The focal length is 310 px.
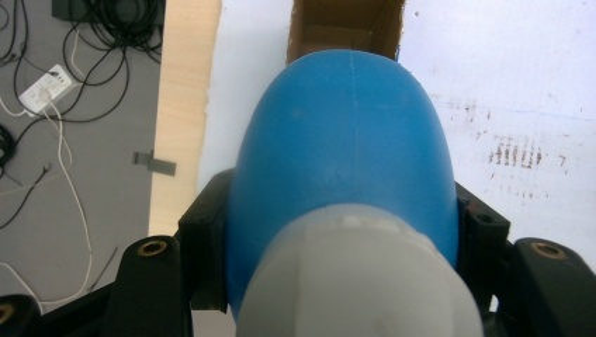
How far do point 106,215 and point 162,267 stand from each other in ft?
4.449

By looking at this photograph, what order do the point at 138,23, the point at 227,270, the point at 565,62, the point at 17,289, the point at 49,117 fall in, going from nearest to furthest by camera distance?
the point at 227,270 < the point at 565,62 < the point at 138,23 < the point at 49,117 < the point at 17,289

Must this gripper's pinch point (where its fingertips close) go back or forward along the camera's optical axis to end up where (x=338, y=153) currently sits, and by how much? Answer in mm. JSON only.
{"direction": "back", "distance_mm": 43}

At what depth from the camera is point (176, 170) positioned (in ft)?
1.587

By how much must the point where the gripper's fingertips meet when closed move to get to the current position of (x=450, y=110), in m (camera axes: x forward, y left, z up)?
(0.318, -0.206, 0.091)

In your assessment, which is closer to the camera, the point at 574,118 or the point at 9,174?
the point at 574,118

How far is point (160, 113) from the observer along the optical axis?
1.557 feet

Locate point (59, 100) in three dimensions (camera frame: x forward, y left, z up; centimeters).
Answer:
(115.7, 91.2, 26.3)

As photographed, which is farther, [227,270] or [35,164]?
[35,164]

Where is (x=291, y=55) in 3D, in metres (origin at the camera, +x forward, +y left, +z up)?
(0.293, 0.006, 0.109)

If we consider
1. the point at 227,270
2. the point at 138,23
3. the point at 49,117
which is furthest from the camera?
the point at 49,117

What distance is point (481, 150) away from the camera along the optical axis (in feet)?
1.427

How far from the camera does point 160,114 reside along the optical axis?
47.5cm

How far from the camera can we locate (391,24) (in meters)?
0.301

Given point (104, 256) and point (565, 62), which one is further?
point (104, 256)

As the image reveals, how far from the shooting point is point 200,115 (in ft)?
1.538

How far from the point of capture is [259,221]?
72 mm

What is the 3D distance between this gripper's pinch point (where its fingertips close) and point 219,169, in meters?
0.374

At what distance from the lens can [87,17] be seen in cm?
108.8

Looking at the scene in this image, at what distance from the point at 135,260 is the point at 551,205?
21.63 inches

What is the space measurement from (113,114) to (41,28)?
0.403m

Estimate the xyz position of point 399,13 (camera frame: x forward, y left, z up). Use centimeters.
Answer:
(27.3, -9.1, 14.0)

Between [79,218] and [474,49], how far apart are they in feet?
4.627

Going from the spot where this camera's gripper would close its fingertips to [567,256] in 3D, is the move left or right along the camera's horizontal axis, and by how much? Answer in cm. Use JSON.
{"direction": "right", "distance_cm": 4.9}

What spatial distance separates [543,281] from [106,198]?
4.556ft

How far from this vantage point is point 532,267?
6.2 centimetres

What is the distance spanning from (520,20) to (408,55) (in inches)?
6.15
